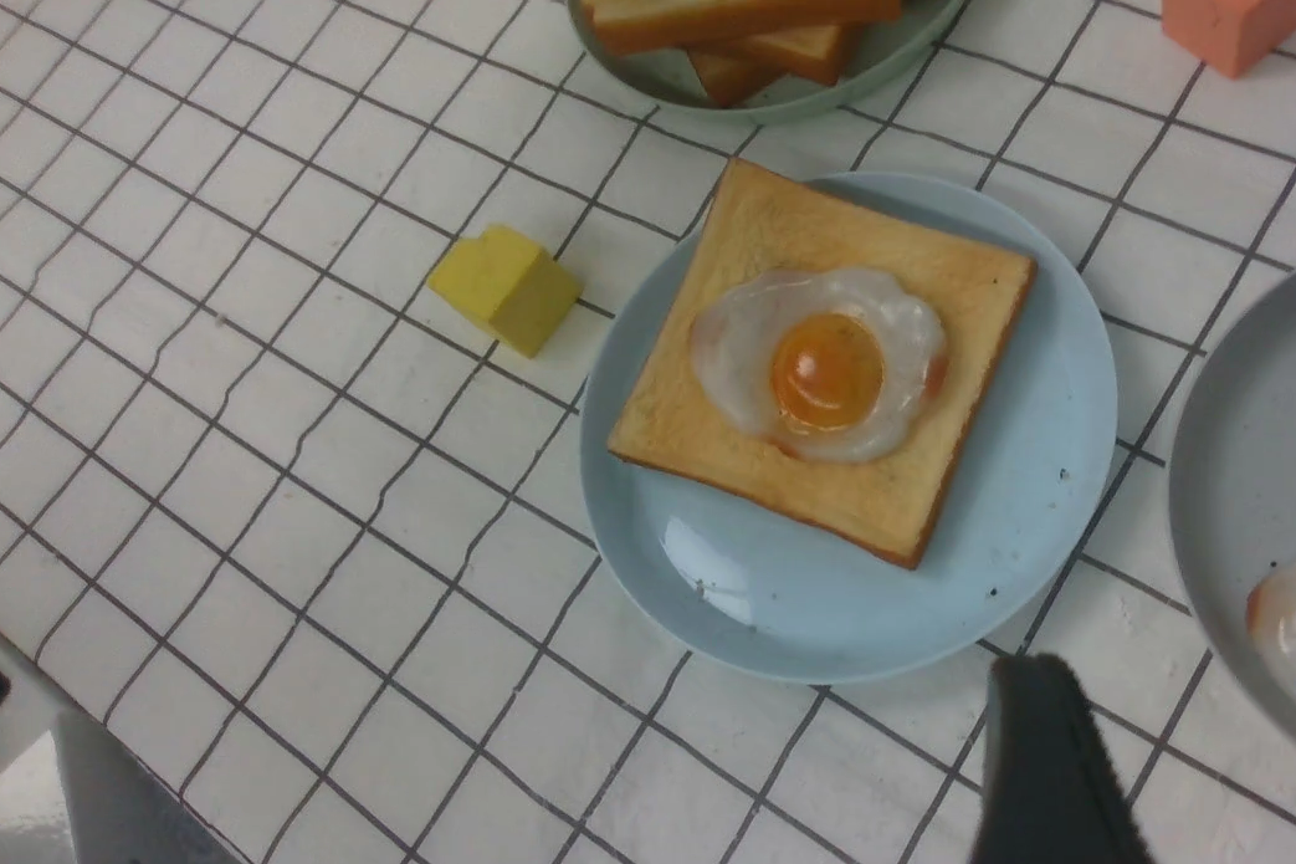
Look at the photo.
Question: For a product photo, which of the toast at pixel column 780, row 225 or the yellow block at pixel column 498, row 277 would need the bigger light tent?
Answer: The toast

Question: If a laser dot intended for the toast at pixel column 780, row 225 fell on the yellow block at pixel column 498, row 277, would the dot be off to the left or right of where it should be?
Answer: Left

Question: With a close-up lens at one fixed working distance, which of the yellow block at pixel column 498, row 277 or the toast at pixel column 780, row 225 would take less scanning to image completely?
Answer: The yellow block

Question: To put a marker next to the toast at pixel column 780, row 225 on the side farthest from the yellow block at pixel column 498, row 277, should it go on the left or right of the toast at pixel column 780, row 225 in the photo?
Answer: Right

